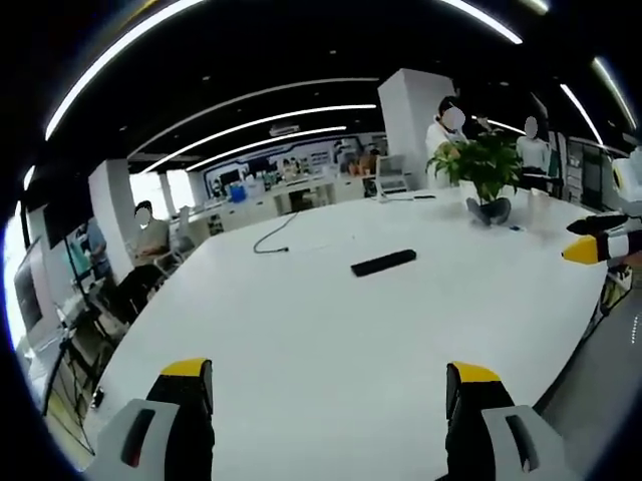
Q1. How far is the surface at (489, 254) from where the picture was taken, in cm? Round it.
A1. 40 cm

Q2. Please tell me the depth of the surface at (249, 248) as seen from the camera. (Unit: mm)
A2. 738 mm

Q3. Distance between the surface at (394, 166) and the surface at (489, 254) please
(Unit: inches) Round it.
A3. 105 in

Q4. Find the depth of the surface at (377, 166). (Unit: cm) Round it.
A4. 255 cm

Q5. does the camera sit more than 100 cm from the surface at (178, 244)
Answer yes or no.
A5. yes

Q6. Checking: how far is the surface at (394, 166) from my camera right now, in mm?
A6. 2696 mm

